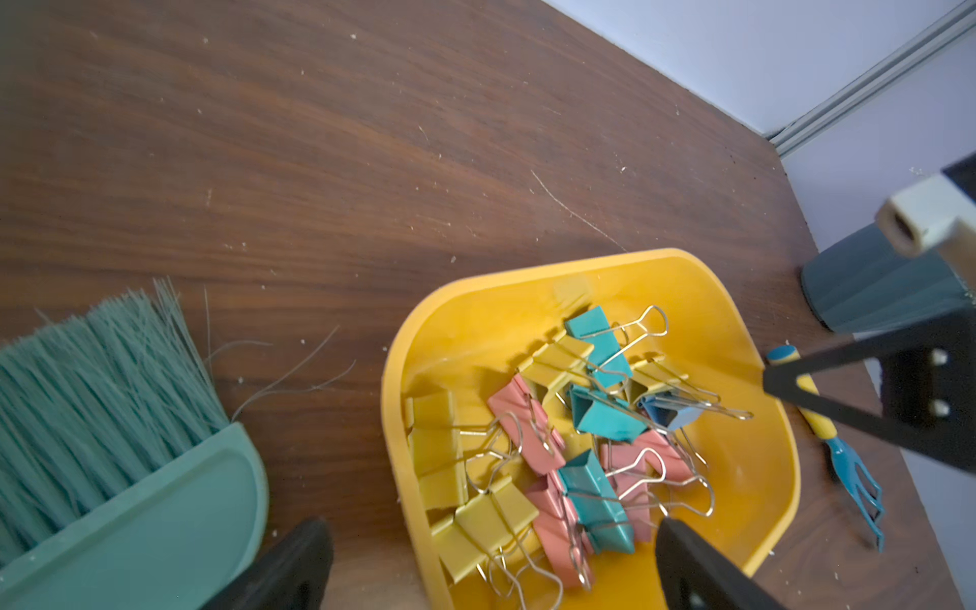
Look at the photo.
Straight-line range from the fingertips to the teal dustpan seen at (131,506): 5.2 in.
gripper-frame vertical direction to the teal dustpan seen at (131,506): Down.
